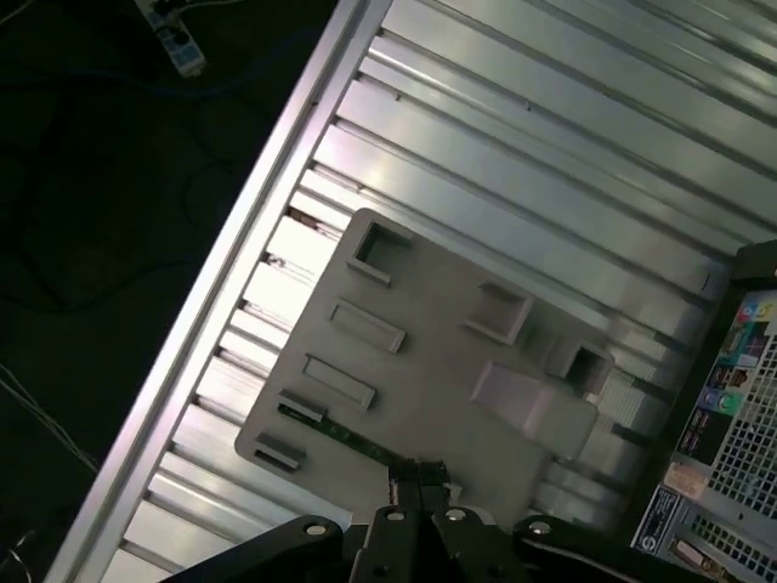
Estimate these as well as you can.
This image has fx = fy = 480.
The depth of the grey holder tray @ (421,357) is 14.1 inches.
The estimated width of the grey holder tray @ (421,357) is 8.5 inches.
